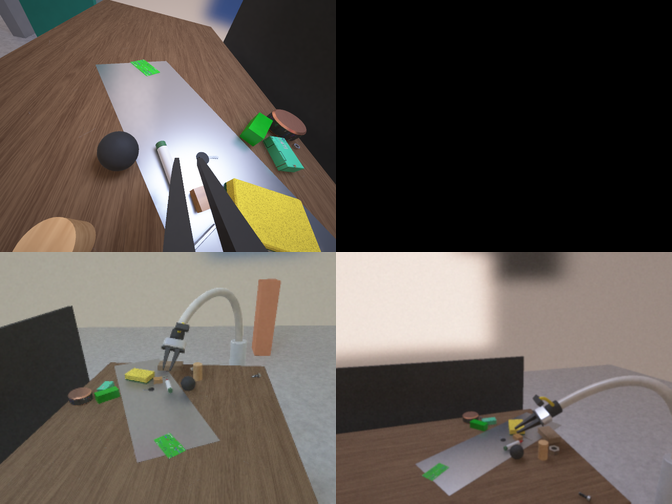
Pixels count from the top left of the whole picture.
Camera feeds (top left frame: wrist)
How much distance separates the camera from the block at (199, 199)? 18.0 cm.
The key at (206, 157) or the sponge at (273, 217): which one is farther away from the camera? The key.
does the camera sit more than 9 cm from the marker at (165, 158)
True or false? True.
